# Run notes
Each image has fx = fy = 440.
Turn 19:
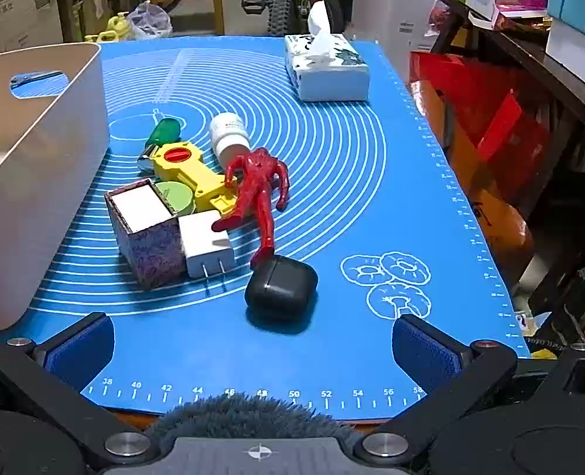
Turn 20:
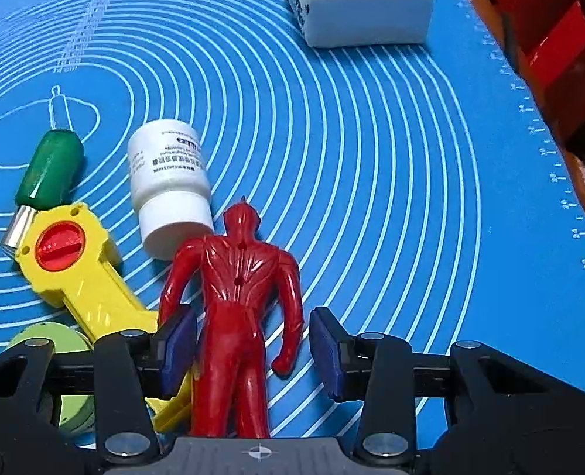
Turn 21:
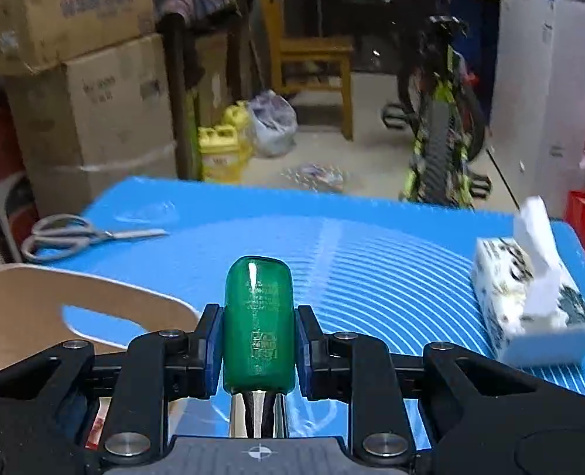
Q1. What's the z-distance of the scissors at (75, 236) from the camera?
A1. 0.527 m

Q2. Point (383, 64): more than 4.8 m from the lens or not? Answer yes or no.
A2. no

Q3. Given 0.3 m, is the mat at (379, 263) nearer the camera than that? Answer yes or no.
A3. no

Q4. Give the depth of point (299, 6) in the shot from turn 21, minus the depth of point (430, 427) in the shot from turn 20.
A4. 2.453 m

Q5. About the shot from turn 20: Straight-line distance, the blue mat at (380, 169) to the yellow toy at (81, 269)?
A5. 0.161 m

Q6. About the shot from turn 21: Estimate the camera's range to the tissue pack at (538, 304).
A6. 0.318 m

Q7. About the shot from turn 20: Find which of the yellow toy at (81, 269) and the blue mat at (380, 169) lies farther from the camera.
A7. the blue mat

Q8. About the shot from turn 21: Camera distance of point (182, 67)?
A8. 1.265 m

